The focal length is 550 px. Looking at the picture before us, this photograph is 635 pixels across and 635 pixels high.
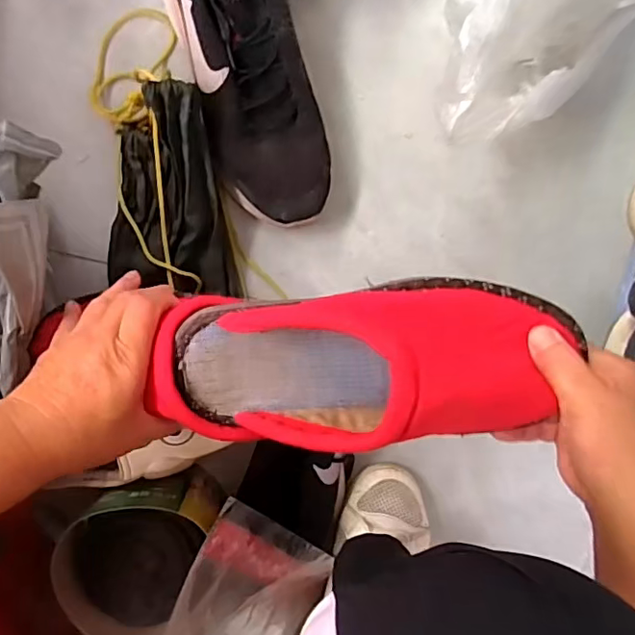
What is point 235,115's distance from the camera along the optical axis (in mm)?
478

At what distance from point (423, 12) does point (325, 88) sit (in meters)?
0.11

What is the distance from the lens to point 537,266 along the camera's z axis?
21.83 inches

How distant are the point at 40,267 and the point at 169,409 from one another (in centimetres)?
13.4

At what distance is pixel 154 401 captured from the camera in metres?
0.34

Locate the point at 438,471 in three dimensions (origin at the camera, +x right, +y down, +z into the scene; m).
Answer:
(0.121, 0.161, 0.558)

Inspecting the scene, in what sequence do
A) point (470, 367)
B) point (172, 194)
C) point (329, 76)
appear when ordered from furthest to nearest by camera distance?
point (329, 76)
point (172, 194)
point (470, 367)

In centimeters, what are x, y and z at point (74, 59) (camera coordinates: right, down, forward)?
(-21.8, -22.4, 50.3)

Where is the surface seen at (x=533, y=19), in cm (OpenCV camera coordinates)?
(14.8, -20.4, 42.7)

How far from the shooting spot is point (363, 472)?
53.5 cm

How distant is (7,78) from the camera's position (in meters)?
0.49

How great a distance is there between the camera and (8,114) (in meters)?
0.48

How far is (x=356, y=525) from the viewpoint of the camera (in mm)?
507

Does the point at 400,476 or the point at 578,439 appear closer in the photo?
the point at 578,439

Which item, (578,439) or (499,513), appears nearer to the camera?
(578,439)

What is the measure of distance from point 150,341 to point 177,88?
20.9 centimetres

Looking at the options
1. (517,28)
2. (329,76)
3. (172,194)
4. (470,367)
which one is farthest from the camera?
(329,76)

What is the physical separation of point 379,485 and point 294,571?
11.3 cm

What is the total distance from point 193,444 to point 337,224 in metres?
0.24

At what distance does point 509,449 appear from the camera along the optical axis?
0.56 meters

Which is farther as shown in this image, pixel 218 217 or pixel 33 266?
pixel 218 217

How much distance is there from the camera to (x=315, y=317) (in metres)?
0.31

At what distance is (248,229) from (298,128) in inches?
3.92
